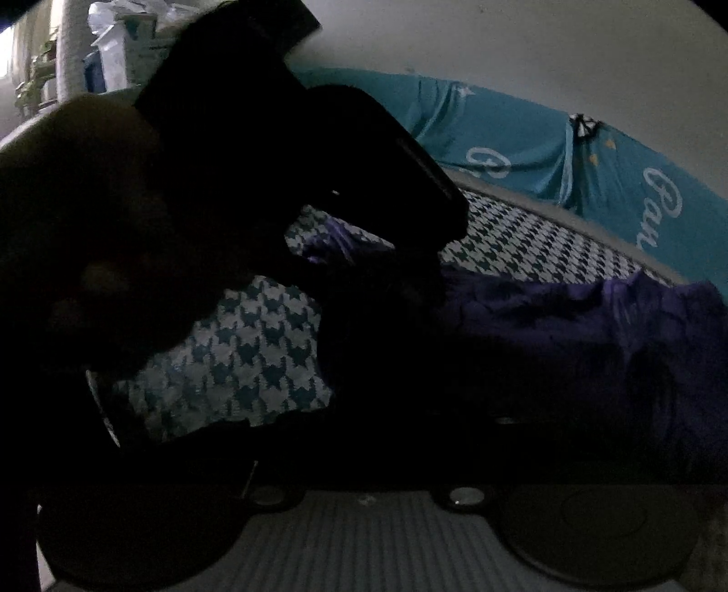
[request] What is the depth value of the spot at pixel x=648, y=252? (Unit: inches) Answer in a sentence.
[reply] From the lens, the spot at pixel x=648, y=252 is about 14.6 in away.
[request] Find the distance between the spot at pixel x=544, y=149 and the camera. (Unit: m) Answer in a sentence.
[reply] The camera sees the spot at pixel x=544, y=149 at a depth of 0.420 m.
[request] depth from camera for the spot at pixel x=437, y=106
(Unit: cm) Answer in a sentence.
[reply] The camera sees the spot at pixel x=437, y=106 at a depth of 48.5 cm.
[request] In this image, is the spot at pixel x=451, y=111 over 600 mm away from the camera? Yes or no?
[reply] no
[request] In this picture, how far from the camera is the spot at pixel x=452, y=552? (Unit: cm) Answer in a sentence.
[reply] Measured from the camera, the spot at pixel x=452, y=552 is 4.1 cm away.
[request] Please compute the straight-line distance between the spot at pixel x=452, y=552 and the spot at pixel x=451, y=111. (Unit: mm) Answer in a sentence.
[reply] A string stretched from the spot at pixel x=452, y=552 to the spot at pixel x=451, y=111 would measure 586 mm.
